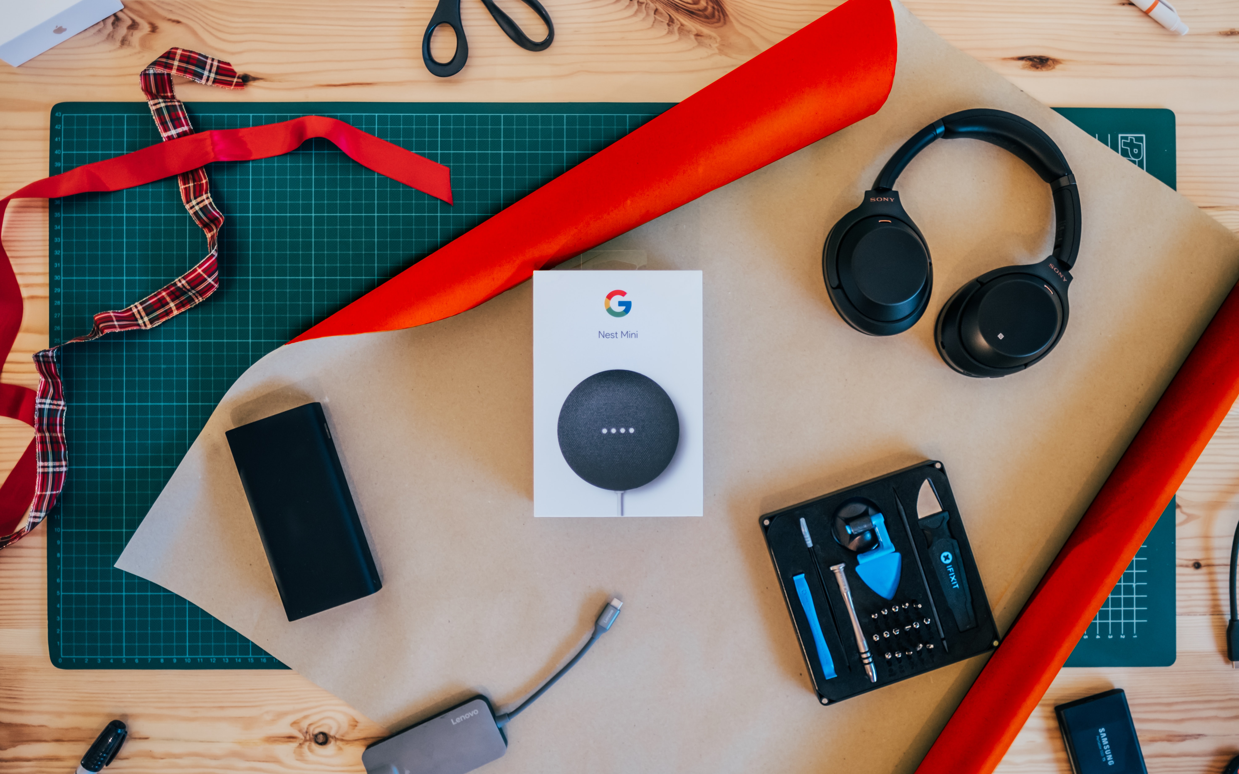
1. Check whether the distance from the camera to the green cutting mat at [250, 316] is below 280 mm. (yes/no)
no
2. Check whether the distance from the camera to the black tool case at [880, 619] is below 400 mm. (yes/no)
no
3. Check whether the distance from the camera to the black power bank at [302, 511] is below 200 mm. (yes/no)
no
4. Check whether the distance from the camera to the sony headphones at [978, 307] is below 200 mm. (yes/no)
no
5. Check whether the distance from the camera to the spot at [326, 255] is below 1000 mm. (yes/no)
yes
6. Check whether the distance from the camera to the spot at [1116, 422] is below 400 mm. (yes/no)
no
